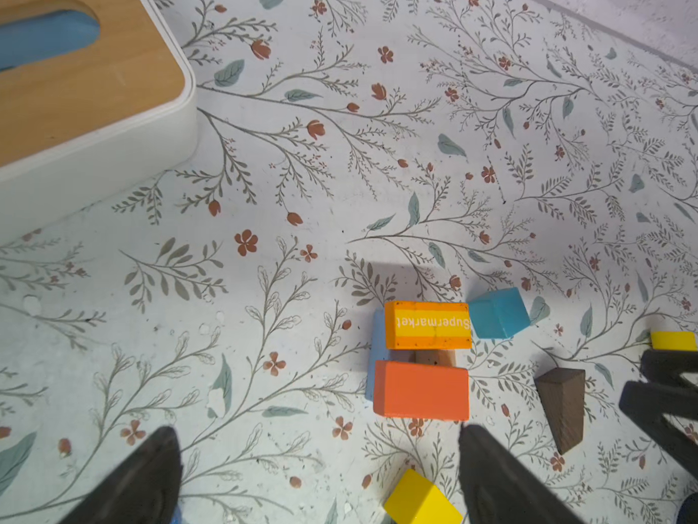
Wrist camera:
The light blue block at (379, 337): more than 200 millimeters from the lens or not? yes
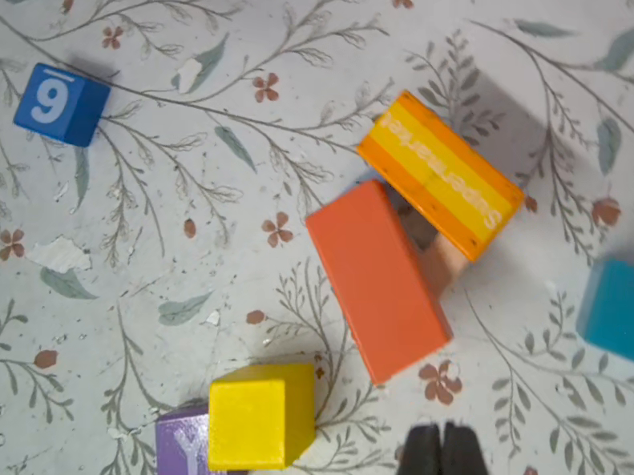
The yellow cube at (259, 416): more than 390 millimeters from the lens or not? no
